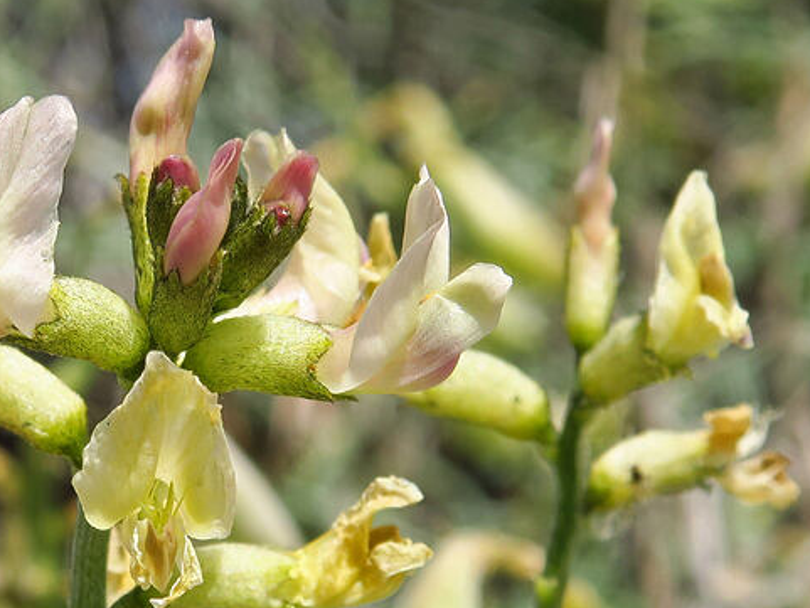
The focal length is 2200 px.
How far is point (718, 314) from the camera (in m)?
0.107
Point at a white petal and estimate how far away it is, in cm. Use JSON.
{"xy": [15, 206], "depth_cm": 9.5}
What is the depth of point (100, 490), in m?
0.094
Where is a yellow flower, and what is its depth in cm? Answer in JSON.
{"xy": [309, 568], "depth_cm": 10.3}
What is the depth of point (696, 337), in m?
0.109
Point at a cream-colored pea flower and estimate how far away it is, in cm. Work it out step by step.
Location: (162, 475)
Endpoints: (159, 607), (162, 354)
Span in pixels = √((162 − 159)² + (607 − 354)²) = 253 px
True span ≈ 1.1 cm
Depth = focal length × true span ÷ span in pixels = 2200 × 1.1 ÷ 253 = 9.6 cm
